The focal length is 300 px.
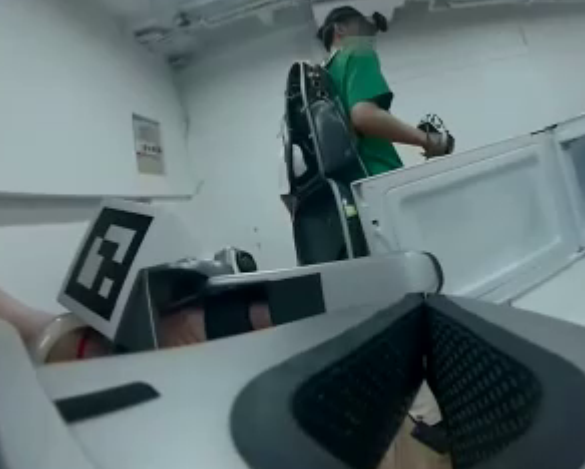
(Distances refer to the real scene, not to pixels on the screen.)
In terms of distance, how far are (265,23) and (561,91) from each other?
12.269ft

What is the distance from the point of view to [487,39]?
2.515 metres

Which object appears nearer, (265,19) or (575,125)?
(575,125)

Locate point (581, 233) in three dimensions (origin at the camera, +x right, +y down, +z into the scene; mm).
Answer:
(479, 30, 368)

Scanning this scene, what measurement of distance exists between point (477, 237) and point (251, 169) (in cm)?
331.9

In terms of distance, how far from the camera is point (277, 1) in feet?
8.670

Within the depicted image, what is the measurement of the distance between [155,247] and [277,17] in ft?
9.243

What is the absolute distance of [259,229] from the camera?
3610 millimetres

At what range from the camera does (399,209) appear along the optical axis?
1.278 feet

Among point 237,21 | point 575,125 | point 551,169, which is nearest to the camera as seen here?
point 575,125

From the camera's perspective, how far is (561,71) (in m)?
2.249

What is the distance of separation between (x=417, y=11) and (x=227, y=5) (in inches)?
85.31

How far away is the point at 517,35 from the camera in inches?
93.41

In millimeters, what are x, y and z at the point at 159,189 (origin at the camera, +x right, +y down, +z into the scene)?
(-1367, -403, 3280)

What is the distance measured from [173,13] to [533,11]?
13.873 ft

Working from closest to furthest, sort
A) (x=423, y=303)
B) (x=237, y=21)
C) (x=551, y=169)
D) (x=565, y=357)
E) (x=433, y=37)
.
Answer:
(x=565, y=357), (x=423, y=303), (x=551, y=169), (x=433, y=37), (x=237, y=21)

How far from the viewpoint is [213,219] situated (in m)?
3.766

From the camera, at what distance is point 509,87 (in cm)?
252.8

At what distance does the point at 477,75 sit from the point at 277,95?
7.723ft

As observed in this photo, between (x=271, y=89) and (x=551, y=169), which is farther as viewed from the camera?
(x=271, y=89)

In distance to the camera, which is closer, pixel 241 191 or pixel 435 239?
pixel 435 239

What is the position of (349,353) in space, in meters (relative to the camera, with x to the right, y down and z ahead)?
(0.013, 0.032, 0.081)

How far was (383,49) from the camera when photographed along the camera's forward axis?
295.5 cm
